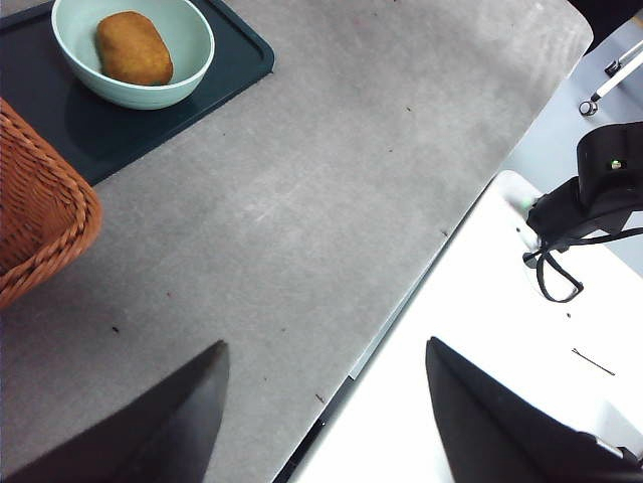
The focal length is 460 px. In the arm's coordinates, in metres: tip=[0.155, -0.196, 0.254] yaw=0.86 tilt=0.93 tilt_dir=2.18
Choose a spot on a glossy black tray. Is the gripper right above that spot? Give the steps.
Glossy black tray: at (96, 135)
Where the gripper would land: (223, 449)
Offset right in the picture ≈ -0.131 m
Offset up in the picture ≈ 0.230 m
Picture right, in the arm's axes = (cos(yaw), sin(yaw)) = (cos(0.86), sin(0.86)) = (0.652, 0.758)
Picture up, in the arm's axes = (-sin(yaw), cos(yaw)) = (-0.758, 0.652)
Move = offset right * picture right + offset up * picture up = -0.131 * (0.652, 0.758) + 0.230 * (-0.758, 0.652) = (-0.260, 0.051) m
Goal = tip + move = (0.155, -0.196) + (-0.260, 0.051) = (-0.105, -0.145) m
Distance to move = sqrt((-0.260)^2 + 0.051^2) = 0.265 m
Lined up (within 0.02 m)? 0.265 >= 0.02, so no
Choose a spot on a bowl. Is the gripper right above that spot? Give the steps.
Bowl: at (182, 25)
Where the gripper would land: (223, 449)
Offset right in the picture ≈ -0.082 m
Offset up in the picture ≈ 0.339 m
Picture right, in the arm's axes = (cos(yaw), sin(yaw)) = (cos(0.86), sin(0.86)) = (0.652, 0.758)
Picture up, in the arm's axes = (-sin(yaw), cos(yaw)) = (-0.758, 0.652)
Move = offset right * picture right + offset up * picture up = -0.082 * (0.652, 0.758) + 0.339 * (-0.758, 0.652) = (-0.310, 0.159) m
Goal = tip + move = (0.155, -0.196) + (-0.310, 0.159) = (-0.155, -0.037) m
Distance to move = sqrt((-0.310)^2 + 0.159^2) = 0.348 m
Lined up (within 0.02 m)? 0.348 >= 0.02, so no
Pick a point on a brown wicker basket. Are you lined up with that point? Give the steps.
Brown wicker basket: at (50, 210)
Where the gripper would land: (223, 449)
Offset right in the picture ≈ -0.135 m
Offset up in the picture ≈ 0.135 m
Picture right, in the arm's axes = (cos(yaw), sin(yaw)) = (cos(0.86), sin(0.86)) = (0.652, 0.758)
Picture up, in the arm's axes = (-sin(yaw), cos(yaw)) = (-0.758, 0.652)
Move = offset right * picture right + offset up * picture up = -0.135 * (0.652, 0.758) + 0.135 * (-0.758, 0.652) = (-0.190, -0.014) m
Goal = tip + move = (0.155, -0.196) + (-0.190, -0.014) = (-0.035, -0.210) m
Distance to move = sqrt((-0.190)^2 + (-0.014)^2) = 0.191 m
Lined up (within 0.02 m)? 0.191 >= 0.02, so no
